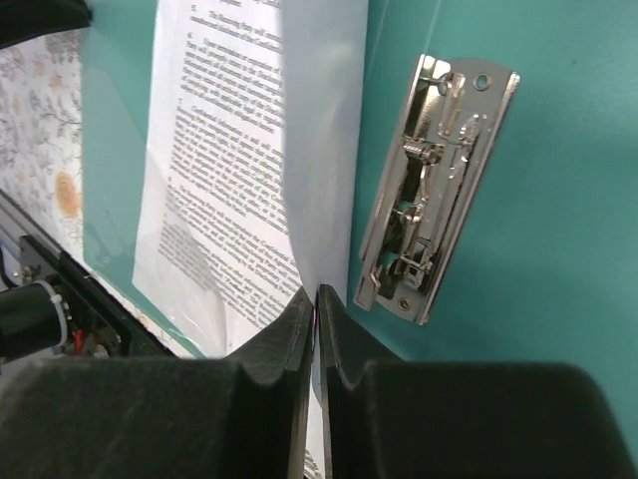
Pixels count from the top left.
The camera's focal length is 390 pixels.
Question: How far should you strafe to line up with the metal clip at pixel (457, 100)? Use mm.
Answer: right by 49 mm

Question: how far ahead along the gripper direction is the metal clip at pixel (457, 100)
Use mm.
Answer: 44 mm

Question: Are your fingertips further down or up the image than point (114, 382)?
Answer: up

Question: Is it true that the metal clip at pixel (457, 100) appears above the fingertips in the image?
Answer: yes

